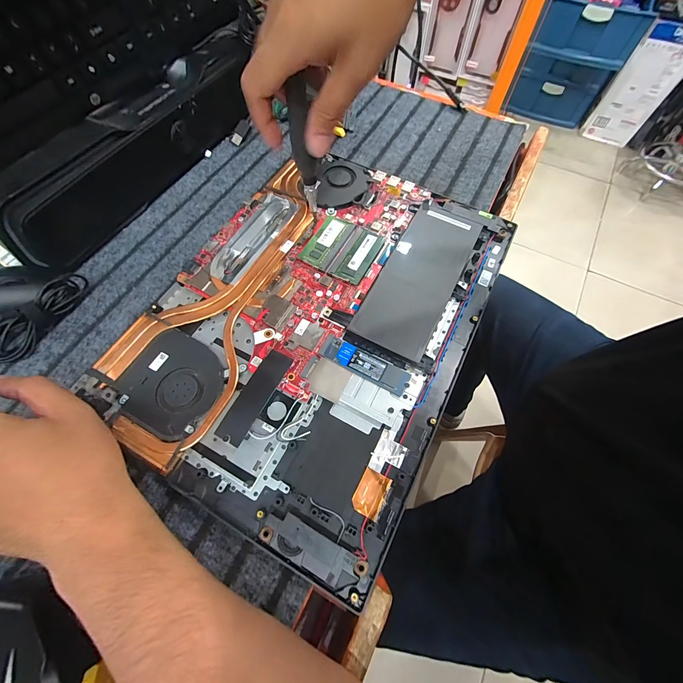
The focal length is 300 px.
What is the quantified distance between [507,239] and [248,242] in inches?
11.35

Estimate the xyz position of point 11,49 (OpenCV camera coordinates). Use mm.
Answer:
(-266, -236, 246)

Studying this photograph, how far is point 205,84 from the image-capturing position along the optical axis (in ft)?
1.19

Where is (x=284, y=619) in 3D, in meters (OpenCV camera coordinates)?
(-0.039, 0.190, 0.209)

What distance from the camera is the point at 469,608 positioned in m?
0.37

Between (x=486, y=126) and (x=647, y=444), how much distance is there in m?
0.46

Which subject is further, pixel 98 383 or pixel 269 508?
pixel 98 383

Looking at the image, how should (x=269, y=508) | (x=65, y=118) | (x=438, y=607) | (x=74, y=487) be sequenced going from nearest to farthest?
(x=74, y=487) < (x=269, y=508) < (x=65, y=118) < (x=438, y=607)

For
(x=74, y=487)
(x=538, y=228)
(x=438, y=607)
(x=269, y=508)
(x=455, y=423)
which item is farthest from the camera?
(x=538, y=228)

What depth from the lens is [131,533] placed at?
181 millimetres

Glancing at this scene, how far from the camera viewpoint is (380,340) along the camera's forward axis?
10.94 inches

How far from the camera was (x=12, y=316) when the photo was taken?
0.914 ft

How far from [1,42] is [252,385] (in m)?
0.34

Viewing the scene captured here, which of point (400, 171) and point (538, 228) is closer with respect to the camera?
point (400, 171)

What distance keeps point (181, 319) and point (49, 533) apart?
172mm

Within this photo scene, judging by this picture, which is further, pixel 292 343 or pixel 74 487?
pixel 292 343

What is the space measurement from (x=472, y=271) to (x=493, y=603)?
0.39 m

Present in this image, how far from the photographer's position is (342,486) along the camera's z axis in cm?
23.7

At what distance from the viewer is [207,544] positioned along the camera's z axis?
0.23 m

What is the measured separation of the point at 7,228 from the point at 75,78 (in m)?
0.15

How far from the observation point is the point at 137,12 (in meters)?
0.30

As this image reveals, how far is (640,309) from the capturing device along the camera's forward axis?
125.4cm

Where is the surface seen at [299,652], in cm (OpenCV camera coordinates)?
(-2.5, 18.6, 18.2)
